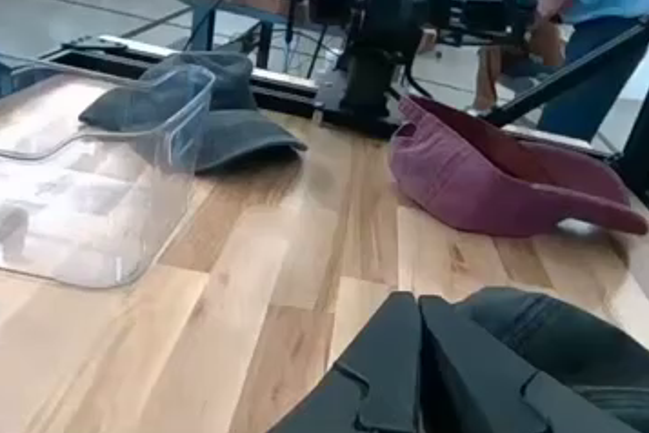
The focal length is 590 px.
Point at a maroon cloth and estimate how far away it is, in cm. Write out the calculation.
Location: (500, 184)
Opposite edges: (391, 145), (639, 234)
Size in pixels = √((639 - 391)² + (234 - 145)²) = 263 px
Actual size ≈ 25.7 cm
Distance = focal length × actual size / size in pixels = 590 × 25.7 / 263 = 57.7 cm
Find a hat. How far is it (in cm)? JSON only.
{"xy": [242, 135], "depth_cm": 56.1}
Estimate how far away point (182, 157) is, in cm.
41.7
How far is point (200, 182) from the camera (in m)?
0.531
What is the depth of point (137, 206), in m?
0.350
